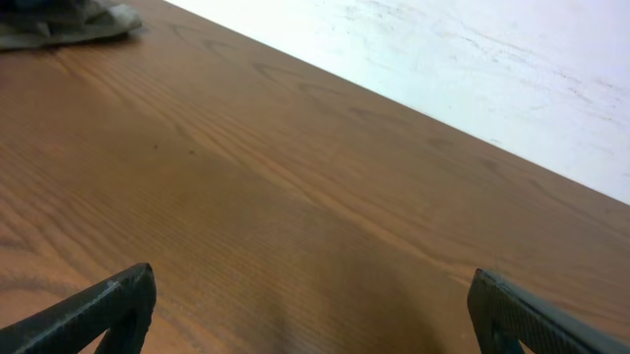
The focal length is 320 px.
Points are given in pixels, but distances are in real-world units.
* **Distance (the spot at <400, 56>, the spot at <231, 200>):** 40.4 centimetres
* **lens-to-spot at <85, 208> distance:** 26.9 centimetres
* **distant one of the spot at <123, 287>, the spot at <140, 157>:** The spot at <140, 157>
* **the spot at <472, 204> z-depth:** 41.5 centimetres
